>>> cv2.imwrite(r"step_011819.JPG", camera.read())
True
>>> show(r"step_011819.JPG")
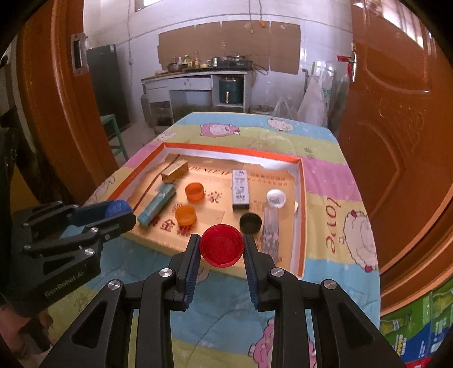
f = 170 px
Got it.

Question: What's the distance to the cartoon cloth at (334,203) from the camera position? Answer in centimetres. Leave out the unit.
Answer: 26.3

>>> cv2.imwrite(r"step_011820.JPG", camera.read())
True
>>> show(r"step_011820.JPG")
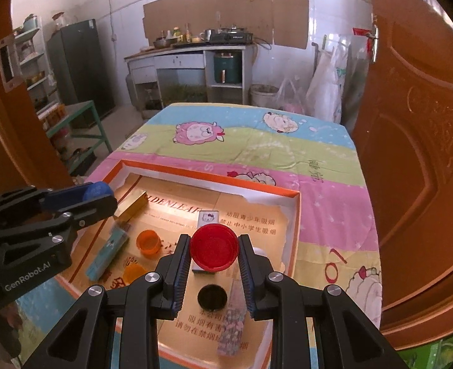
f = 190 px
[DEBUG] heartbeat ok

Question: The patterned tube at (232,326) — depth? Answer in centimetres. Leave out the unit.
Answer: 14.3

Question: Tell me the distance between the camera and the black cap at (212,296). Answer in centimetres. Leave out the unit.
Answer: 17.0

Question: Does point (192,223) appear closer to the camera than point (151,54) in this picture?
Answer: yes

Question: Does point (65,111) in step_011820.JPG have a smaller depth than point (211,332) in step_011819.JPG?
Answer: no

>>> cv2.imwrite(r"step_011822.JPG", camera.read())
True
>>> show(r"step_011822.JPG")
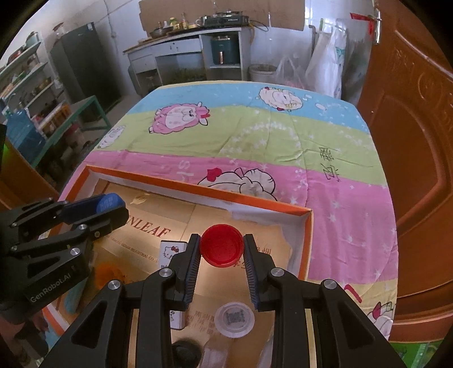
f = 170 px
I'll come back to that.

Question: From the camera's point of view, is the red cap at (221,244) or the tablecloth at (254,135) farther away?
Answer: tablecloth

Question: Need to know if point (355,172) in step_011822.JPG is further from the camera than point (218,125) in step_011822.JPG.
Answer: no

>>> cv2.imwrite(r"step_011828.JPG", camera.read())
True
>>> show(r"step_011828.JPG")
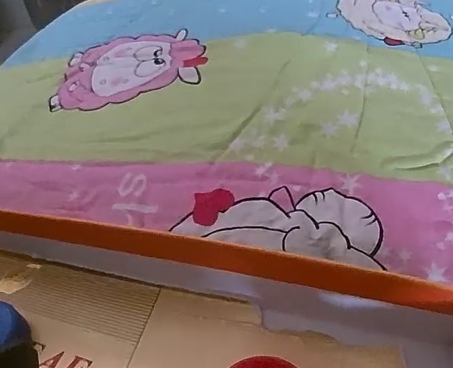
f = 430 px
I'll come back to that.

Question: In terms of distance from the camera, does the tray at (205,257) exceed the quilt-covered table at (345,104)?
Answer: no

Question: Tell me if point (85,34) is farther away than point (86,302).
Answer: yes

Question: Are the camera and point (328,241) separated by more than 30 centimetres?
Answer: no

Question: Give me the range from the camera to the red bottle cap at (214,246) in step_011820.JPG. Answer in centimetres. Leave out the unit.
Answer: 11.3

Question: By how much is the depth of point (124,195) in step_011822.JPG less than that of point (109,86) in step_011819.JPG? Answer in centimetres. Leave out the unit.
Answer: 163.4

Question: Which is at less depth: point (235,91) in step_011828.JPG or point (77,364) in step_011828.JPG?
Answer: point (77,364) in step_011828.JPG

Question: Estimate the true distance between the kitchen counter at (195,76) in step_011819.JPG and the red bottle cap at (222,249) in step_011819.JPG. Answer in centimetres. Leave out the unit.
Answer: 179.6

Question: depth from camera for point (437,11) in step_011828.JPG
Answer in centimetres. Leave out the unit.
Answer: 30.9

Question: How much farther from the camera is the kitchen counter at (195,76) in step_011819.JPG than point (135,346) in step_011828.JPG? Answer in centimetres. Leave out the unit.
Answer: 128.7

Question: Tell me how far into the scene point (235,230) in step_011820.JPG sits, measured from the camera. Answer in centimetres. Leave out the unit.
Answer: 23.6

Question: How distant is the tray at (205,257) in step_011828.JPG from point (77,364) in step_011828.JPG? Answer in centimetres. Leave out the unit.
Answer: 6.1

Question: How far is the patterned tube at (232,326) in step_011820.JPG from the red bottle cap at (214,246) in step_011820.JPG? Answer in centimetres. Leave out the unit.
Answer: 9.9

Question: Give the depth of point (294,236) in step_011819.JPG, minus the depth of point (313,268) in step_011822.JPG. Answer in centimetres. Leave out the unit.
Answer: 8.3

